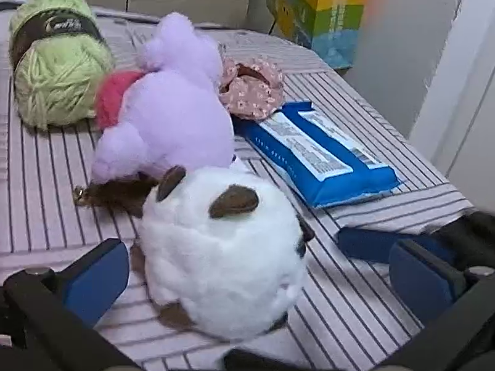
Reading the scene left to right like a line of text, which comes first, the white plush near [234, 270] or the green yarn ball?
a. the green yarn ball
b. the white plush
a.
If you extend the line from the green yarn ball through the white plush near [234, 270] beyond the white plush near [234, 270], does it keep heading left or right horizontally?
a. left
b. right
b.
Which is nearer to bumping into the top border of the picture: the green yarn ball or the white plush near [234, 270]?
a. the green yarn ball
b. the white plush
a.
